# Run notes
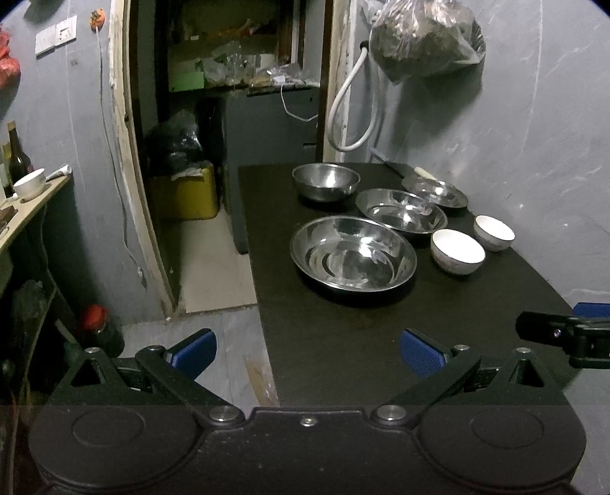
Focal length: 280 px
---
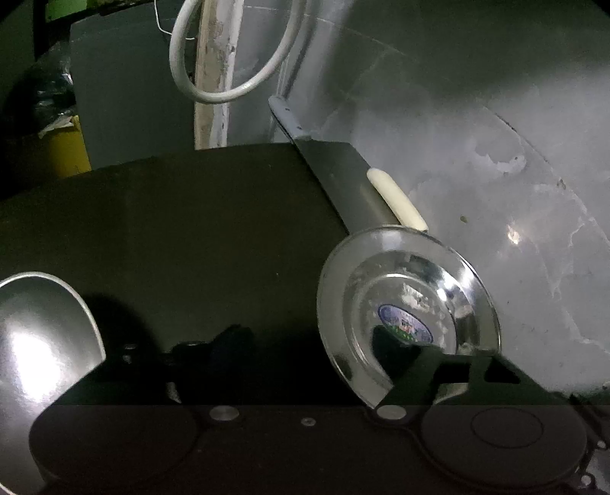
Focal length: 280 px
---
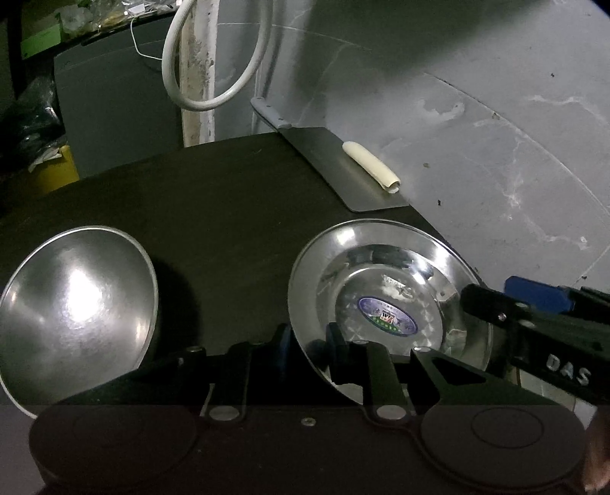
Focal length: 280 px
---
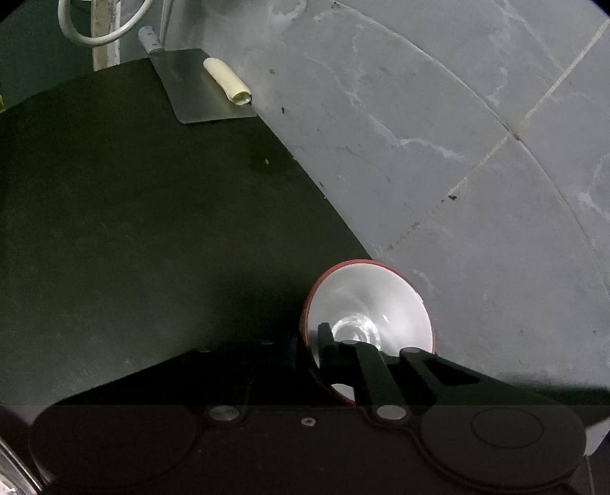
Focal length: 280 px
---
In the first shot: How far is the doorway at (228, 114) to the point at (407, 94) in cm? Best guess: 76.7 centimetres.
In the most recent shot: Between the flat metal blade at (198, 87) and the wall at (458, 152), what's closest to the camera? I'd say the wall.
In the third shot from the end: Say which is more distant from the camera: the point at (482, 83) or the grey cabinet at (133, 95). It's the grey cabinet at (133, 95).
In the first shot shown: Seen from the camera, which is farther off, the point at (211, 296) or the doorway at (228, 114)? Probably the point at (211, 296).
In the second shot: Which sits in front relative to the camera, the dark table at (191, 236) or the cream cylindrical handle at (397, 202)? Should be the dark table.
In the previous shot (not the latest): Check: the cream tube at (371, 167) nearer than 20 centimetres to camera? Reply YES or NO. NO
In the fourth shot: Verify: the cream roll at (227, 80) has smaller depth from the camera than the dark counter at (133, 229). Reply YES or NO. NO
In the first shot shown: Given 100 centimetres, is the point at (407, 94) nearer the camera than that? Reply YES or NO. YES
